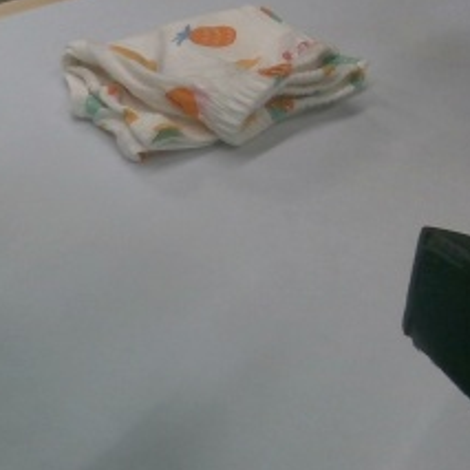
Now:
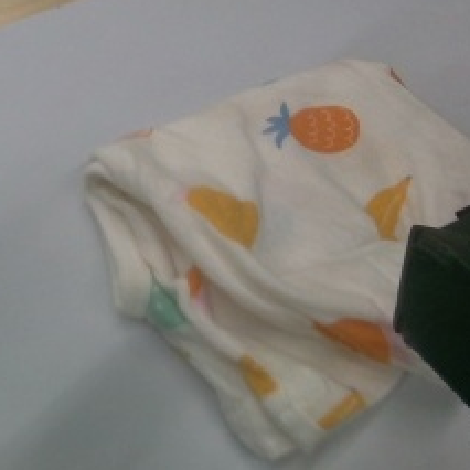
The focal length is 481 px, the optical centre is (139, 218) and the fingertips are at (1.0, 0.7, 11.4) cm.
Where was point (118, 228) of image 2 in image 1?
[77, 79]
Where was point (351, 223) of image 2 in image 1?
[216, 70]
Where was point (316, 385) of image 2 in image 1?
[156, 117]
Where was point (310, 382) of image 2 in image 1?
[154, 116]
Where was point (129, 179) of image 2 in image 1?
[85, 52]
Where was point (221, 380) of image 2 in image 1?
[116, 126]
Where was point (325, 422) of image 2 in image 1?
[159, 130]
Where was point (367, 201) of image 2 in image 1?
[232, 62]
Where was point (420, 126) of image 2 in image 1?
[274, 32]
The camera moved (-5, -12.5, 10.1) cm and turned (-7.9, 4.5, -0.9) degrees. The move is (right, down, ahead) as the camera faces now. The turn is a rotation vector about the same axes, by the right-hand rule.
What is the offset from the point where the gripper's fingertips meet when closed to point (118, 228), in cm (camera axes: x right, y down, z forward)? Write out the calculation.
Same point in image 1: (77, 79)
Lens distortion: small
Without the rotation = (77, 79) rotated by (7.9, -4.5, 0.9) degrees = (37, 0)
Parallax in y = 0 − 228 = -228 px
Pixels from centre = 0 − 218 = -218 px
Depth = (focal length × move down − pixels from centre × move ahead) / parallax = (481 × (-12.5) − (-218) × 10.1) / (-228) = (-6012.5 − (-2201.8)) / (-228) = -3810.7 / (-228) = 16.7 cm
Right of the camera = (x − centre x) × depth / focal length = (118 − 139) × 16.7 / 481 = -0.7 cm
Down from the camera = (y − centre y) × depth / focal length = (228 − 218) × 16.7 / 481 = 0.3 cm
From the fingertips = (right, down, depth) − fingertips = (-0.7, 0.3, 16.7) − (1.0, 0.7, 11.4) = (-1.7, -0.4, 5.3) cm
Between the fingers? no
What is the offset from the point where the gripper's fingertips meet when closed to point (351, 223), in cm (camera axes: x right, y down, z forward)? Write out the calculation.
Same point in image 1: (216, 70)
Lens distortion: small
Without the rotation = (216, 70) rotated by (7.9, -4.5, 0.9) degrees = (184, -3)
Parallax in y = -3 − 223 = -226 px
Pixels from centre = -3 − 218 = -221 px
Depth = (focal length × move down − pixels from centre × move ahead) / parallax = (481 × (-12.5) − (-221) × 10.1) / (-226) = (-6012.5 − (-2232.1)) / (-226) = -3780.4 / (-226) = 16.7 cm
Right of the camera = (x − centre x) × depth / focal length = (351 − 139) × 16.7 / 481 = 7.4 cm
Down from the camera = (y − centre y) × depth / focal length = (223 − 218) × 16.7 / 481 = 0.2 cm
From the fingertips = (right, down, depth) − fingertips = (7.4, 0.2, 16.7) − (1.0, 0.7, 11.4) = (6.4, -0.5, 5.3) cm
Between the fingers? no
